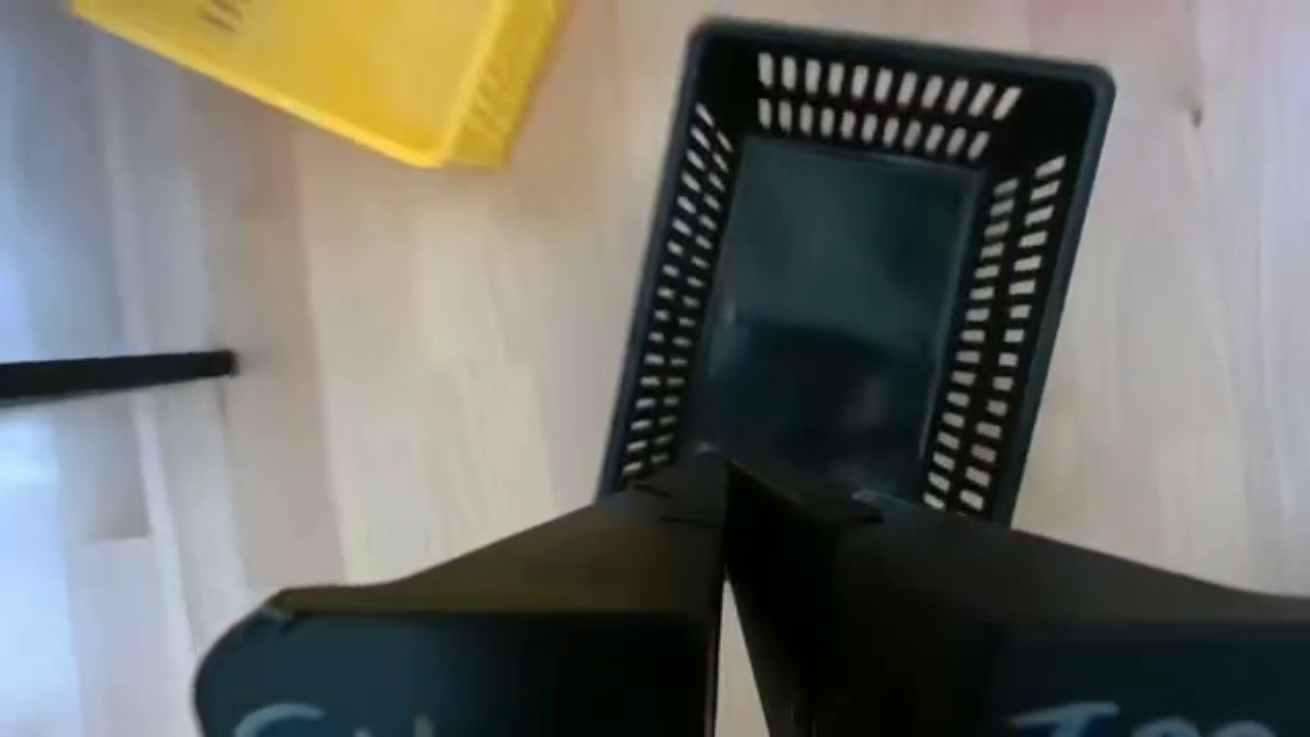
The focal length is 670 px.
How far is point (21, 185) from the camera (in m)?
0.29
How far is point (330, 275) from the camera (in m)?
0.27
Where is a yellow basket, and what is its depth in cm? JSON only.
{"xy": [406, 72], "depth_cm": 25.7}
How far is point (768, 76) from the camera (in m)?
0.20
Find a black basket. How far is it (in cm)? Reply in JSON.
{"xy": [881, 164], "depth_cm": 22.7}
